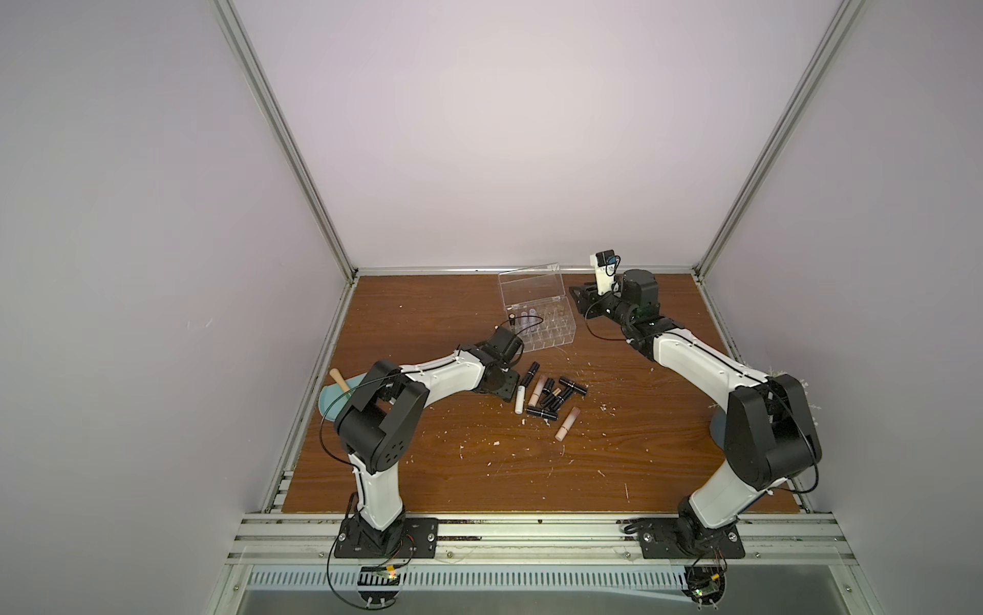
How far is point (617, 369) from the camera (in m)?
1.007
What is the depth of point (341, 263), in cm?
122.0
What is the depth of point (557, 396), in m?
0.933
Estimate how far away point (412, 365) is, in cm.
56.2
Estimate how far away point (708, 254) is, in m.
1.200
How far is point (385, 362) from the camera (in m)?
0.541
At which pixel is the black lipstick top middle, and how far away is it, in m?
(534, 367), 0.987 m
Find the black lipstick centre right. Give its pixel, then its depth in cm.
(554, 406), 91.7 cm
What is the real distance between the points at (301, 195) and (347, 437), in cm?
77.7
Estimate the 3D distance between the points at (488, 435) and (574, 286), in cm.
40.8
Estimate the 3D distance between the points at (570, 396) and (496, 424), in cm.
20.0
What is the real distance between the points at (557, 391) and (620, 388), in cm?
16.9
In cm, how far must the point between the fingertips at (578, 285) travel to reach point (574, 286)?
3.6
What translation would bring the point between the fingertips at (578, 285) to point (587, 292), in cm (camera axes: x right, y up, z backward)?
-0.1, -2.1, 10.3
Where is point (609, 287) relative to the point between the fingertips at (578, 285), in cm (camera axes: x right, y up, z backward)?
4.8, -0.9, 9.7
